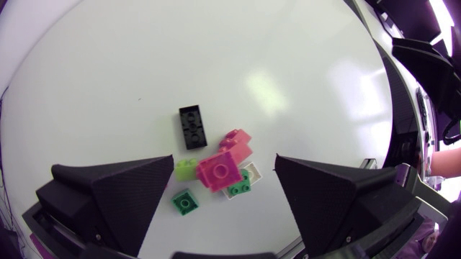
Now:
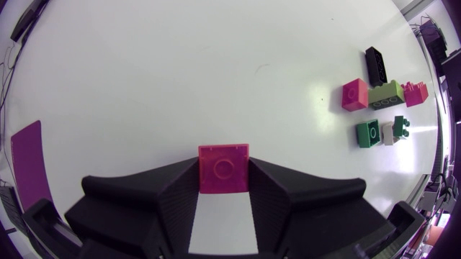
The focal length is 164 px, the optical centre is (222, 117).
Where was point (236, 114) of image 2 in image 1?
hidden
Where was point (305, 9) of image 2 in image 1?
[114, 110]
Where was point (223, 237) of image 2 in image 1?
out of view
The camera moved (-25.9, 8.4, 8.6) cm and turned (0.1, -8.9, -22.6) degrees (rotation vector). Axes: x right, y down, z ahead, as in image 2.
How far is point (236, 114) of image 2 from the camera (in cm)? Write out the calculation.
Match in image 1: hidden, so can't triangulate
Estimated depth ≈ 15.5 cm
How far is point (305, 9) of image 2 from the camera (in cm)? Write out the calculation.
Match in image 1: (114, 110)
Lens distortion: too large to triangulate
Estimated depth ≈ 18.4 cm
